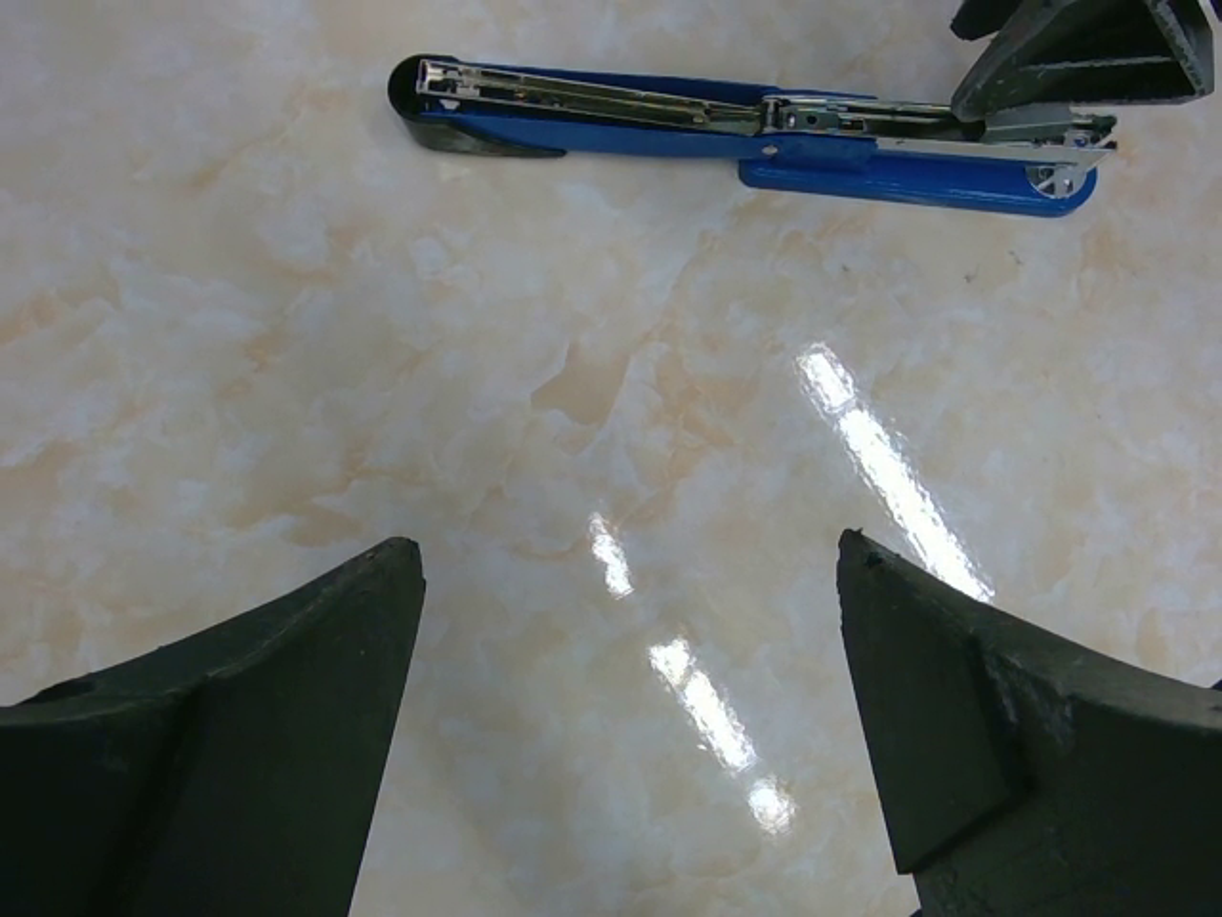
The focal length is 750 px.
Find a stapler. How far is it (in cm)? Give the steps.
Position in the image: (1007, 148)
Endpoints: (394, 107), (1070, 107)
Span in pixels = 1070 - 394 = 676 px
Physical span ≈ 25.7 cm
Distance = focal length × physical span / span in pixels = 750 × 25.7 / 676 = 28.5 cm
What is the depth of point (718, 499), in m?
0.29
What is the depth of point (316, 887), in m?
0.10
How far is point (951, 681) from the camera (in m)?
0.09
